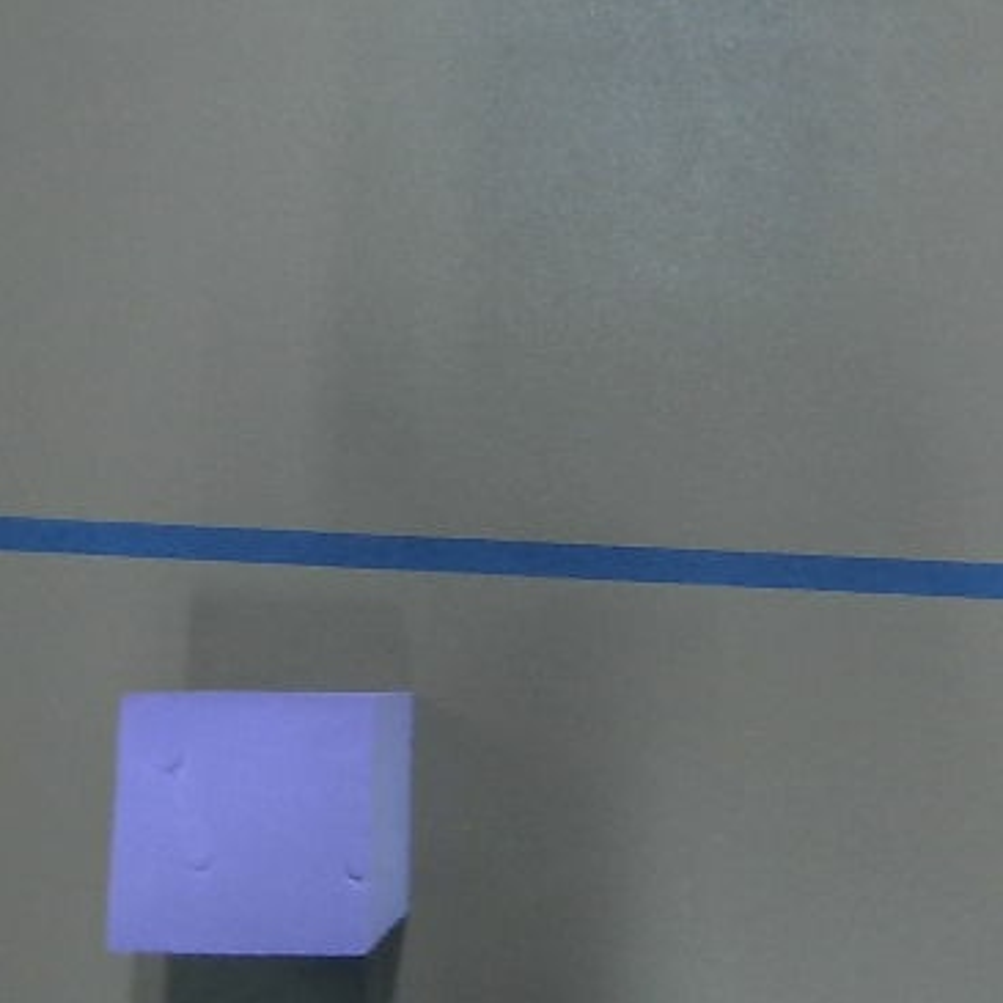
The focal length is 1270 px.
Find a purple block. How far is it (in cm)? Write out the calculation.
Pixel: (259, 839)
Edge pixels: (257, 951), (262, 693)
Span in pixels = √((262 − 257)² + (951 − 693)²) = 258 px
True span ≈ 6.0 cm
Depth = focal length × true span ÷ span in pixels = 1270 × 6.0 ÷ 258 = 29.5 cm
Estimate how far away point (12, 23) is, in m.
0.390
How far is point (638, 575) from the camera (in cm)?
36.3
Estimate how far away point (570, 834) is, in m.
0.355
